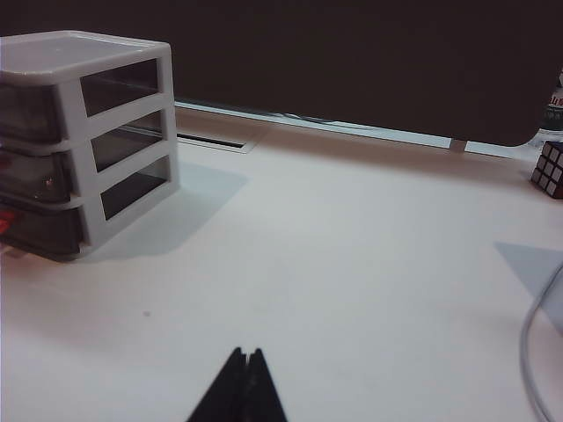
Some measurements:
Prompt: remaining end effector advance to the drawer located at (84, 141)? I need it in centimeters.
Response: approx. 23.2 cm

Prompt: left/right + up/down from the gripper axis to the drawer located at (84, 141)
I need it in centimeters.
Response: left 15.5 cm, down 3.7 cm

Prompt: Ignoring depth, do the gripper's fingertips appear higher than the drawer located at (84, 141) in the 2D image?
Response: no

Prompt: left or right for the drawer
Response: left

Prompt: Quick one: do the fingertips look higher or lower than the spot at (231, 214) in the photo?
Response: lower

